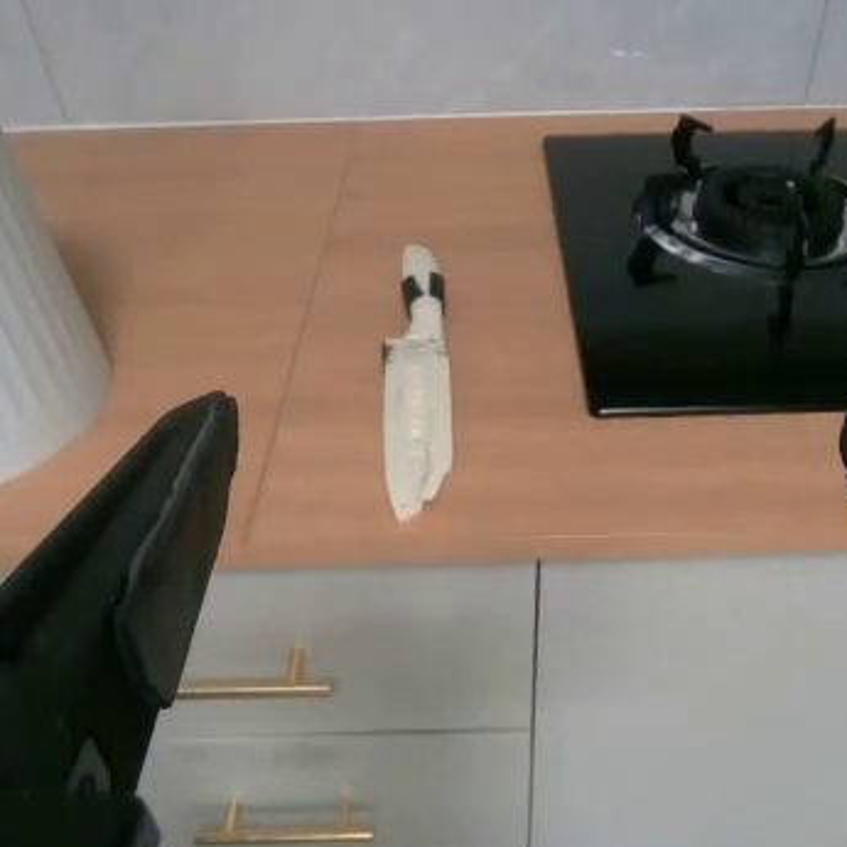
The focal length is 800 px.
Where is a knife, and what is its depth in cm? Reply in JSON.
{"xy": [418, 391], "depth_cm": 47.6}
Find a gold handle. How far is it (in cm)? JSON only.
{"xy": [290, 835], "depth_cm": 66.0}
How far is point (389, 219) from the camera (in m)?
0.63
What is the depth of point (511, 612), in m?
0.48
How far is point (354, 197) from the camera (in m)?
0.65
